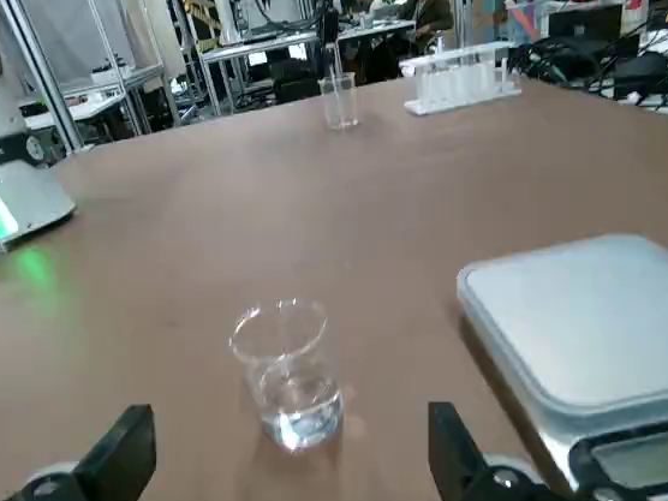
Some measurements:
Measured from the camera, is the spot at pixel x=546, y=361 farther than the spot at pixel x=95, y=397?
nope
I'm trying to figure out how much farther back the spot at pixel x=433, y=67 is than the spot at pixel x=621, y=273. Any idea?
Roughly 624 mm.
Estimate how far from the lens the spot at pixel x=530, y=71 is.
Somewhere near 1057 mm.
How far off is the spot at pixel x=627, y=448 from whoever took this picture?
Its depth is about 221 mm.
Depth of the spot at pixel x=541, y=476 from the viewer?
Somewhere near 238 mm.
